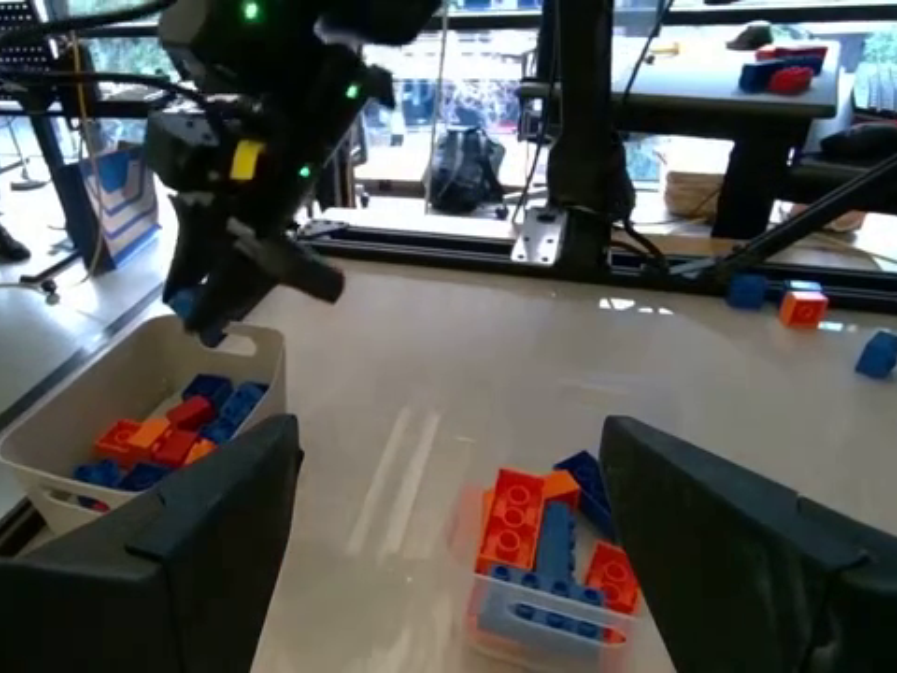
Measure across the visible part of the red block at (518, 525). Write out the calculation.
True span ≈ 3.0 cm
Edge pixels: (488, 519), (538, 529)
Apparent span = √((538 - 488)² + (529 - 519)²) = 51 px
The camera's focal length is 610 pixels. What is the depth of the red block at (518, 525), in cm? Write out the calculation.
Distance from the camera = focal length × true span / apparent span = 610 × 3.0 / 51 = 35.9 cm
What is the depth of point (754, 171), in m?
0.900
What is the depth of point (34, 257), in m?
2.978
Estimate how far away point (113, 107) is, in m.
2.135
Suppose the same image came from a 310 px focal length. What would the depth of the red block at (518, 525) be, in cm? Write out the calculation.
Distance from the camera = focal length × true span / apparent span = 310 × 3.0 / 51 = 18.2 cm
